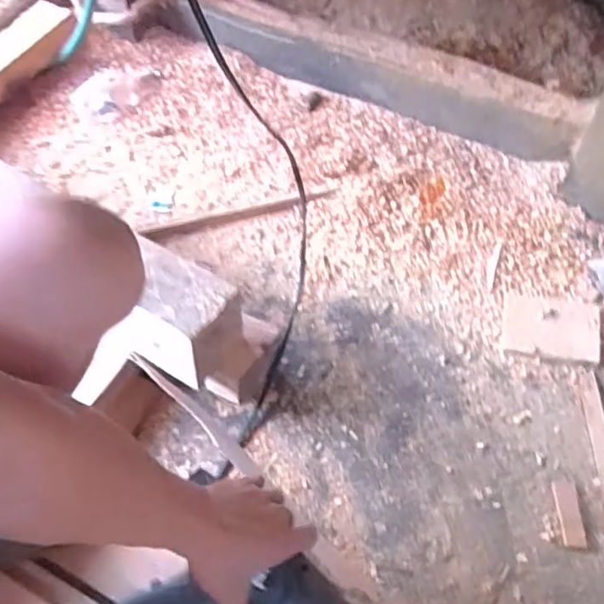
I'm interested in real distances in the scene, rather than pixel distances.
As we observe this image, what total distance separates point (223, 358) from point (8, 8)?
954 millimetres

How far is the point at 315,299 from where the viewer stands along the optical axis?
2.821 ft

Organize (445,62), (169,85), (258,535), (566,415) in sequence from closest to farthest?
(258,535), (566,415), (445,62), (169,85)

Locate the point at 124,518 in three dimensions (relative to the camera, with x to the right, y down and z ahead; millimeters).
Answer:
(-116, 141, 380)

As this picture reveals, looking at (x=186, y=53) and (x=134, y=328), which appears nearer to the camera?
(x=134, y=328)

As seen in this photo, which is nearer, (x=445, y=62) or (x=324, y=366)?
(x=324, y=366)

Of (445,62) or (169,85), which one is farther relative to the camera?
(169,85)

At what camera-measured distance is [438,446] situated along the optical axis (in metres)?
0.74

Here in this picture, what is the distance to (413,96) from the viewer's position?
97.9 centimetres

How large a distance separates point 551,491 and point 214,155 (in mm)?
731

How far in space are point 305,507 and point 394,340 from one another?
258mm

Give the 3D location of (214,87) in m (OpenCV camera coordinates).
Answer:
(-0.171, -0.419, 1.095)

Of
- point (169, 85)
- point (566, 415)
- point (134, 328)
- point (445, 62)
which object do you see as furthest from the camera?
point (169, 85)

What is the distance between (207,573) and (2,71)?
104.2 centimetres

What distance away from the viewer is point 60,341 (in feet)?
1.20

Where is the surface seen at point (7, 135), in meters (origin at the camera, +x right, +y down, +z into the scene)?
(-0.559, -0.316, 1.067)

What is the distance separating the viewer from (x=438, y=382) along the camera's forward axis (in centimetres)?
78.5

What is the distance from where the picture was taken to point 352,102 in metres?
1.04

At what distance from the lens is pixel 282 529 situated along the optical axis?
0.52 meters

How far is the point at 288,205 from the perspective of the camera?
0.93 metres

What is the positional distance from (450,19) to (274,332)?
27.68 inches

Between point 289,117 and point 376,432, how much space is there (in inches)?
23.02

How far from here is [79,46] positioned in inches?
44.07
